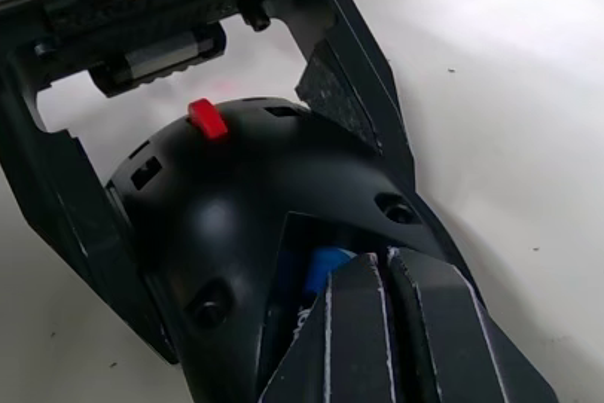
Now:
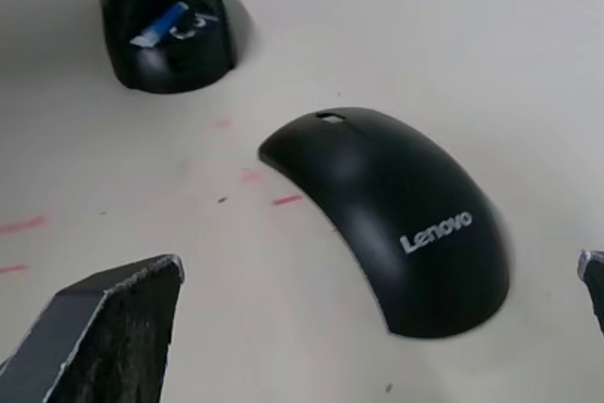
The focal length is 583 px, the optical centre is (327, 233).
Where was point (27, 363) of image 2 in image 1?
on the gripper
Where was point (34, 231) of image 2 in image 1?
out of view
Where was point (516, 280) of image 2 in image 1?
out of view
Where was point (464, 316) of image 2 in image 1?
out of view
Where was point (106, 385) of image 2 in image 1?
on the gripper
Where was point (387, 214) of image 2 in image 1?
out of view
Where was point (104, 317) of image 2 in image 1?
on the gripper
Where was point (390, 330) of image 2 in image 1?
out of view
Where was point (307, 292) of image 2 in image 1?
out of view
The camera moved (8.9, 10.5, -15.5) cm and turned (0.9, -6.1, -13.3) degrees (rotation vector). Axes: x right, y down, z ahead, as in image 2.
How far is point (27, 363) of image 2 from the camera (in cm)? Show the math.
Match in image 1: it moves with the camera, so can't triangulate
Depth: about 6.2 cm
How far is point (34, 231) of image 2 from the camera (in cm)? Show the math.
Match in image 1: out of view, so can't triangulate
Depth: about 21.8 cm
